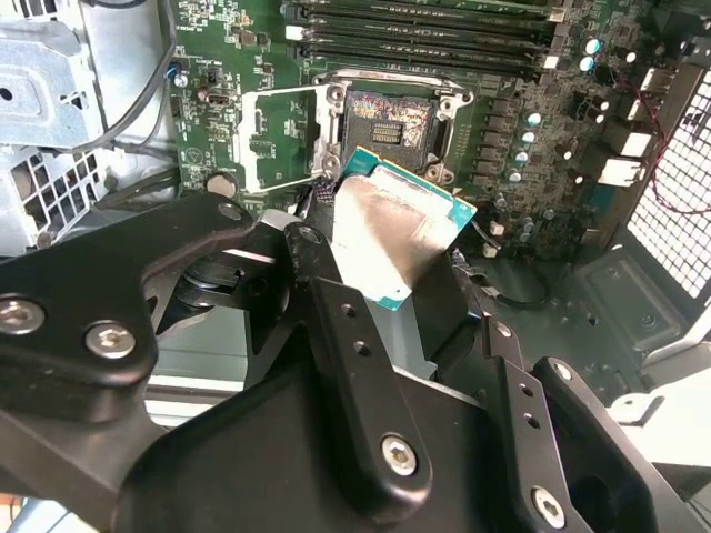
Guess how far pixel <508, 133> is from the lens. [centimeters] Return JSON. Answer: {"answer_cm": 29.2}
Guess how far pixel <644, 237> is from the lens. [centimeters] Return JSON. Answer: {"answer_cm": 27.3}
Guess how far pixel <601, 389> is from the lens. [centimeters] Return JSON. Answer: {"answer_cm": 24.2}
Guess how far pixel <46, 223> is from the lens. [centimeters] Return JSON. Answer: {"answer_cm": 26.8}
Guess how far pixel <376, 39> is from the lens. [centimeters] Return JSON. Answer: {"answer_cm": 26.0}
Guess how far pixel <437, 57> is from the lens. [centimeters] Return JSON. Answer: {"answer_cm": 26.6}
